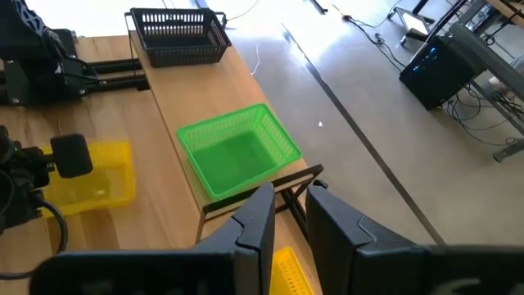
Query: Report the distance the green basket seen at 239,146 lies ahead of the fingertips along the gripper's heading. [cm] Format: JSON
Result: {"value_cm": 32.4}
Query: Looking at this frame, should the TCP go left to align with the green basket seen at 239,146? Format: JSON
Result: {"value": true}
